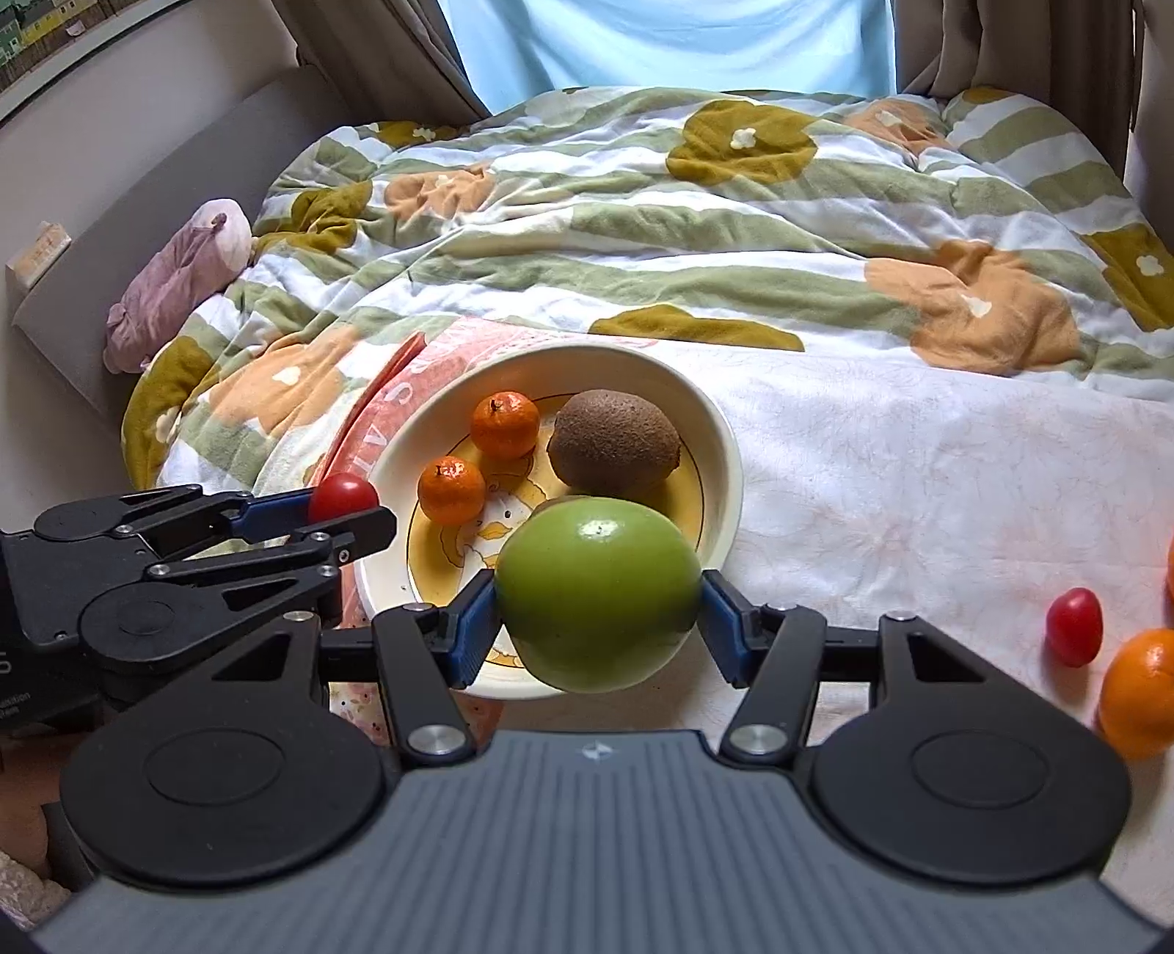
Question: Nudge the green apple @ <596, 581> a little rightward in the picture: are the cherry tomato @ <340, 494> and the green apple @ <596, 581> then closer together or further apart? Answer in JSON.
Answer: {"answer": "further apart"}

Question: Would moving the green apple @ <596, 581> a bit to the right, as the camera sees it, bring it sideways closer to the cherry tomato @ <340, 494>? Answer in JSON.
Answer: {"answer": "no"}

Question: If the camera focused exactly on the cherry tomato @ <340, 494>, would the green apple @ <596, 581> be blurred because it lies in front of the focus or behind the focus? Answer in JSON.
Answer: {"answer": "in front of the focus"}

